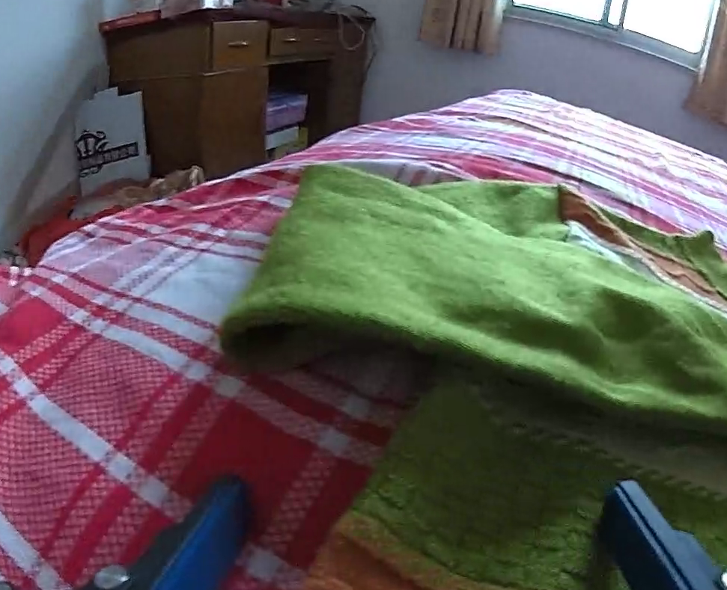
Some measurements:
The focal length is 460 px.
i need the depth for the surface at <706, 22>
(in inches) about 50 in
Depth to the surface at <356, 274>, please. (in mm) about 145 mm
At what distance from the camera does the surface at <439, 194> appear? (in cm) about 24 cm
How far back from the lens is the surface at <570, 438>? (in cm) about 11 cm
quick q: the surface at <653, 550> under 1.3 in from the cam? nope
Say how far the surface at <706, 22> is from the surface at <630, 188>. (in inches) about 72 in
